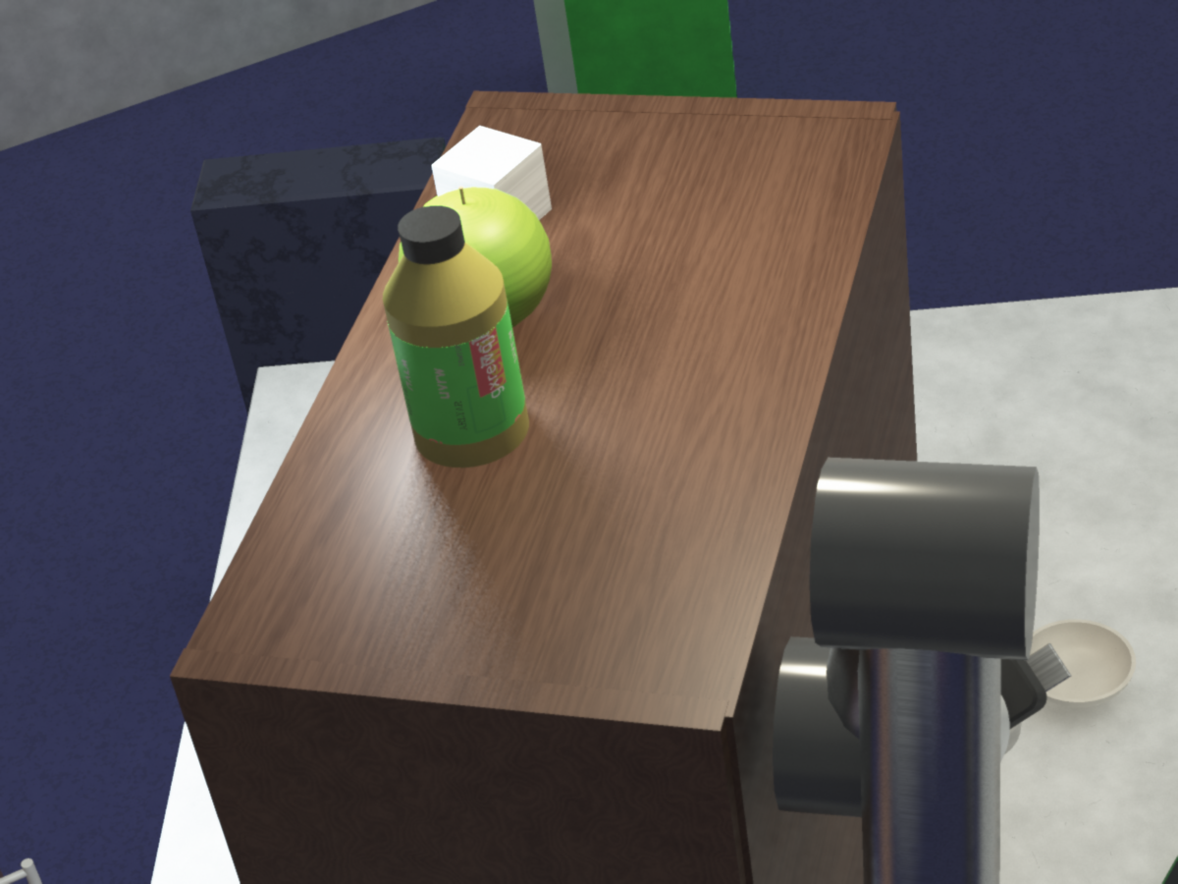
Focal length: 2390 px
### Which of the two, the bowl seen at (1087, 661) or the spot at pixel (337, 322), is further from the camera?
The spot at pixel (337, 322).

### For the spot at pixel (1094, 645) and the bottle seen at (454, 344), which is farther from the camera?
The spot at pixel (1094, 645).

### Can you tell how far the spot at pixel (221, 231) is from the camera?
2.79 m.

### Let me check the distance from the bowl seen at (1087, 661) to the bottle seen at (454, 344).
0.74 m.

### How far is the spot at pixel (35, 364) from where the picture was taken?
3.69 m.

